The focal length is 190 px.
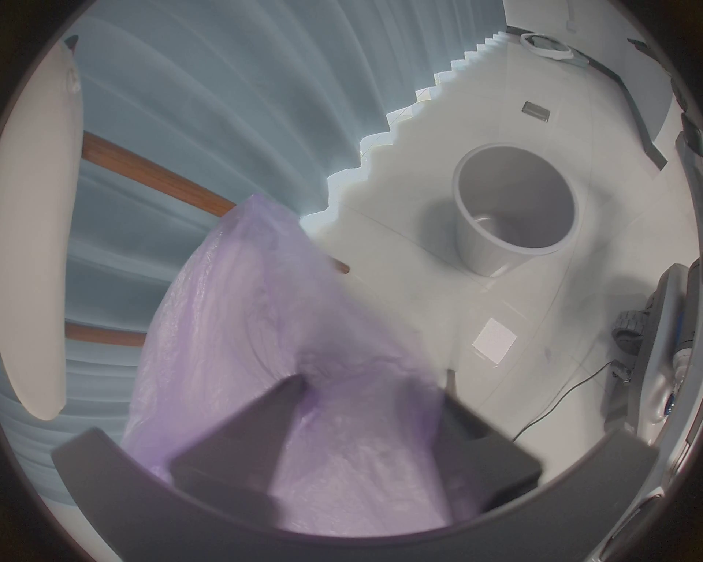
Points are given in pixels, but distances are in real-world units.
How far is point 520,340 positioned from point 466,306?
16.5 cm

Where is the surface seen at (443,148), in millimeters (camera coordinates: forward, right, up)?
(546, 321, 471)

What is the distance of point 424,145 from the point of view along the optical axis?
0.58 m

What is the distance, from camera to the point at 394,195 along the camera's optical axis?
0.59 meters

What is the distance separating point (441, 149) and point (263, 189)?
0.62 metres

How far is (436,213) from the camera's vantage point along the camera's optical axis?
51.9cm

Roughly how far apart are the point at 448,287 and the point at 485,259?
0.491 feet

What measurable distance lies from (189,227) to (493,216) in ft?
2.74

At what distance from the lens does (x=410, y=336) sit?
472 millimetres

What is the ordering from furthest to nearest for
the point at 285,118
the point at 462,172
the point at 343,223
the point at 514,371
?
the point at 343,223 > the point at 285,118 > the point at 514,371 > the point at 462,172

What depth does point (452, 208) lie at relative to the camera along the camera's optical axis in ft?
1.65

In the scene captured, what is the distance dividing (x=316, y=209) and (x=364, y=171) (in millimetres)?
244

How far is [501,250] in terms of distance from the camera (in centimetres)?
24.5

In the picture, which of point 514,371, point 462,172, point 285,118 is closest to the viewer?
point 462,172

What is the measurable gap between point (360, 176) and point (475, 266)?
1.697ft

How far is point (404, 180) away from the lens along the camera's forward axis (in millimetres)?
585

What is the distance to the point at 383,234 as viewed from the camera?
57.8 cm

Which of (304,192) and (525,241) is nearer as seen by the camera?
(525,241)

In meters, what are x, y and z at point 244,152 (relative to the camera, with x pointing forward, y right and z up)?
(0.374, -0.269, 0.320)

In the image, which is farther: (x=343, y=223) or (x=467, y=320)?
(x=343, y=223)

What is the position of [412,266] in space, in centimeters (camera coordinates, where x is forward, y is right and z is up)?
(52.0, 16.9, 4.3)

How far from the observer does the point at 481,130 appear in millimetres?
493

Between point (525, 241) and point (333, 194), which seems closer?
point (525, 241)
